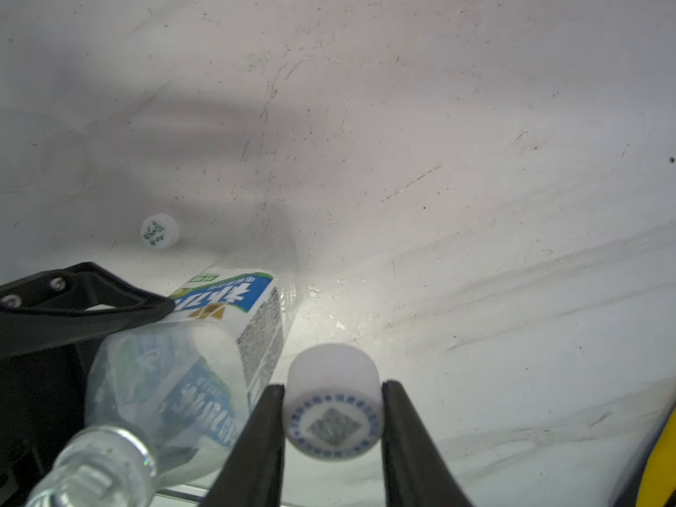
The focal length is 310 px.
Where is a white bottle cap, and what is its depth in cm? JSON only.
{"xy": [334, 417], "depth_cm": 8.3}
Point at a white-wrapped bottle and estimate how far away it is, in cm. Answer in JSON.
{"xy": [178, 378], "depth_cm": 12.3}
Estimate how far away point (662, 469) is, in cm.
25.3
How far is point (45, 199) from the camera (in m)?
0.298
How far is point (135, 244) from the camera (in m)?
0.293
